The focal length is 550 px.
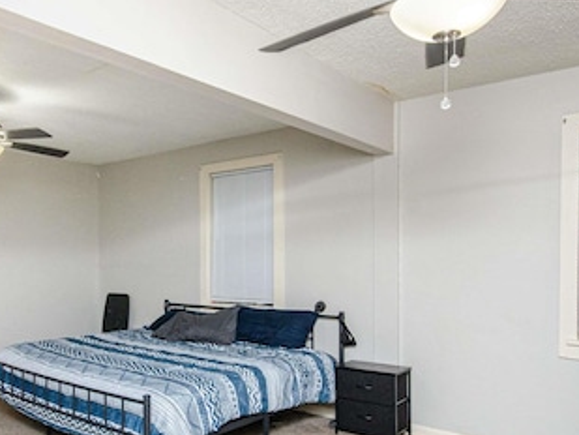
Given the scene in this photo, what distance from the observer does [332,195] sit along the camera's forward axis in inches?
187

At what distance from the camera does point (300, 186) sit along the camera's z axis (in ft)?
16.1

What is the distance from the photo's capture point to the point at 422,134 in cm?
437

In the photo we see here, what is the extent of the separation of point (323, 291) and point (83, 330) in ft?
10.3

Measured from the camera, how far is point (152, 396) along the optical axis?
9.67ft

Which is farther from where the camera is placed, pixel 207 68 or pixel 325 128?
pixel 325 128

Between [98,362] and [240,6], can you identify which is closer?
[240,6]

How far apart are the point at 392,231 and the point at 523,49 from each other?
4.92ft

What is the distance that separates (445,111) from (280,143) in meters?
1.43

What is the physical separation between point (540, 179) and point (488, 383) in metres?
1.40

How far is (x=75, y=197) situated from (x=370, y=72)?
153 inches

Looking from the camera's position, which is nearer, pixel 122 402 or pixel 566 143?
pixel 122 402

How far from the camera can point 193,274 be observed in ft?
18.1

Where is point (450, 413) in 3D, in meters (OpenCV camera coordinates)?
(1.10, 1.40, 4.14)

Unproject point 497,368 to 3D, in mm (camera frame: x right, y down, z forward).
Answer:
(1354, 1025, 4006)

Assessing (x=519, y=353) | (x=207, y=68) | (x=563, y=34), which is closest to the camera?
(x=207, y=68)

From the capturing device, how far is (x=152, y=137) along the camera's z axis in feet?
16.9

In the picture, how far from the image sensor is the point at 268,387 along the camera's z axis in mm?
3637

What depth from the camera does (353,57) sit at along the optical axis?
349 centimetres

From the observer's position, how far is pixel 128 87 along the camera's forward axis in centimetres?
368

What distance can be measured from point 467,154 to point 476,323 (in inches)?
46.2

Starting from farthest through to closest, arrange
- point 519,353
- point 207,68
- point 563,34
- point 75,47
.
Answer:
1. point 519,353
2. point 563,34
3. point 207,68
4. point 75,47

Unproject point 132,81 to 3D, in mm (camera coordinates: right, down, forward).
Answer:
(-1045, -893, 3565)
